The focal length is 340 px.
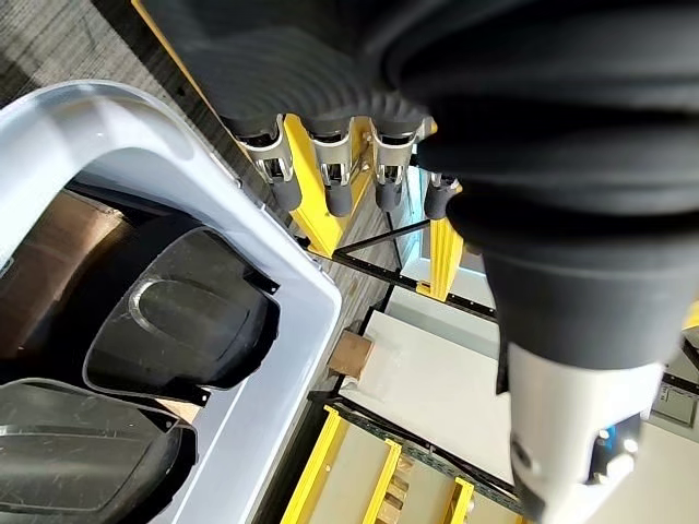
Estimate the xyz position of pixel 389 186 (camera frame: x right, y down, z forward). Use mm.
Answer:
(17, -50, 177)

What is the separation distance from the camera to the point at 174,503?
0.415 m

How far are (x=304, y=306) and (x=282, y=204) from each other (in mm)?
291

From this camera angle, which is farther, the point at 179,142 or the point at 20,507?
the point at 20,507

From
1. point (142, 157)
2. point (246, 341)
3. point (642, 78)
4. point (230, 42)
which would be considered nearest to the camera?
point (642, 78)

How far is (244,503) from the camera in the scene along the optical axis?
427 mm

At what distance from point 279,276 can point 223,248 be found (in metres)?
0.080

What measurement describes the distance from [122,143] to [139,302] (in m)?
0.162

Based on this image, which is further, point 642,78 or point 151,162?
point 151,162

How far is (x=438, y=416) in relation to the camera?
177.3cm

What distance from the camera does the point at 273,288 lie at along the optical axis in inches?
14.09

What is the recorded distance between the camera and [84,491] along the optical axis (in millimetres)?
269

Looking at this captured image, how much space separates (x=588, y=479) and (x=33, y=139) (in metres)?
0.178

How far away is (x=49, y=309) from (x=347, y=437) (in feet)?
5.343

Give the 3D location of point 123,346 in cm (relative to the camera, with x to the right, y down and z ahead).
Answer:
(-17.9, 5.0, 26.5)

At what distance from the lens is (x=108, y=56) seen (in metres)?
0.510

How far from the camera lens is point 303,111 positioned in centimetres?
9.1

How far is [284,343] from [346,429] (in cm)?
135.1

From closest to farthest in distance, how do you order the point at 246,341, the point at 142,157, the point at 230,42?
the point at 230,42
the point at 142,157
the point at 246,341

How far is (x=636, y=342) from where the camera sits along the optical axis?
5.6cm

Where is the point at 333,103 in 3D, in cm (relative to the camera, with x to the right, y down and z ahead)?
(-0.6, -4.4, 8.5)

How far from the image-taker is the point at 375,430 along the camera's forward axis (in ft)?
5.171

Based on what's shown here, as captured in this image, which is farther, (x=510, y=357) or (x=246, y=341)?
(x=246, y=341)
